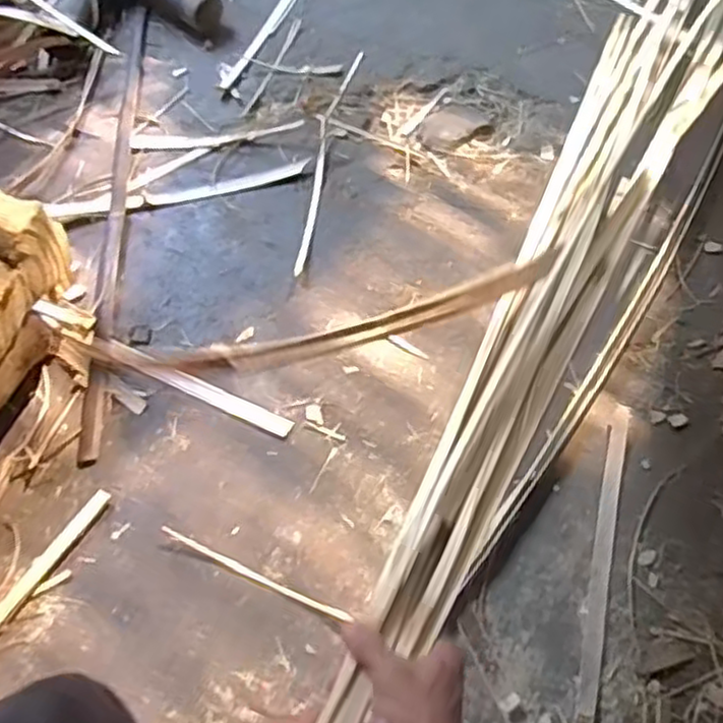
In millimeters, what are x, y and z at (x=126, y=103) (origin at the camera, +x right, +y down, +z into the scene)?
(-397, -443, 1227)

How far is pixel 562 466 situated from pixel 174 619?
44.4 cm

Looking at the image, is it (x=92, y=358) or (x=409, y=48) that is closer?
(x=92, y=358)

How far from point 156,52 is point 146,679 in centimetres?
102.4

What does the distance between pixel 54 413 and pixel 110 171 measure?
0.422 meters

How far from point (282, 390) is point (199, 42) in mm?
756

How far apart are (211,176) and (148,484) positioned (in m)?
0.488

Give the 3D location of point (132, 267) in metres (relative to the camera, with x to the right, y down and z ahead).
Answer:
(-0.318, -0.136, 1.043)

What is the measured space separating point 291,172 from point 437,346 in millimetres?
394

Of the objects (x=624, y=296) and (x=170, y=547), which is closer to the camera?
(x=170, y=547)

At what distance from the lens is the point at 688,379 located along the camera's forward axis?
0.856 meters

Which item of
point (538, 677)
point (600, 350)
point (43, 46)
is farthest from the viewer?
point (43, 46)

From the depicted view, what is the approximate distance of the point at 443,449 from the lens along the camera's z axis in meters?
0.580

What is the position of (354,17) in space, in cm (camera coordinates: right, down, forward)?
(-1.3, -64.2, 128.1)

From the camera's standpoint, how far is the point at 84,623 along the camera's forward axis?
0.811 m

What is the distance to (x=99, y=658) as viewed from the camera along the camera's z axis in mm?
789

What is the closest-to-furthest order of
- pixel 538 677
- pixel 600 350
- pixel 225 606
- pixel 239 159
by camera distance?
pixel 538 677, pixel 225 606, pixel 600 350, pixel 239 159

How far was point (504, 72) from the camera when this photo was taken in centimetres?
118.0

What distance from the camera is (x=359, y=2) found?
4.289 ft

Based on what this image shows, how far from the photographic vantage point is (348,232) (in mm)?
1041

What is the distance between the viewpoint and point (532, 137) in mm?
1094

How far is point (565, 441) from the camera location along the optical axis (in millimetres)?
836

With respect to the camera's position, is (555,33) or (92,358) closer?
(92,358)
